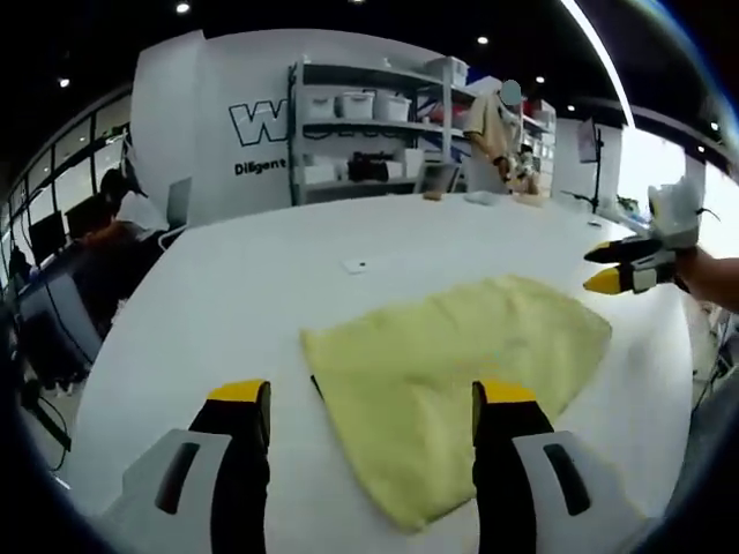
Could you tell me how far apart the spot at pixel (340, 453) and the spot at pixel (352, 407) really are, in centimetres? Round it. ~4cm
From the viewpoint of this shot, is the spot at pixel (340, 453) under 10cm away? No
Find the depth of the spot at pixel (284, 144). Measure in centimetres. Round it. ~208cm
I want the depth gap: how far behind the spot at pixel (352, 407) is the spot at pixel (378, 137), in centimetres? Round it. ~232cm
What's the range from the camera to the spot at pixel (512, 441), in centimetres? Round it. ~6cm
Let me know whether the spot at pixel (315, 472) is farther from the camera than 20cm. No
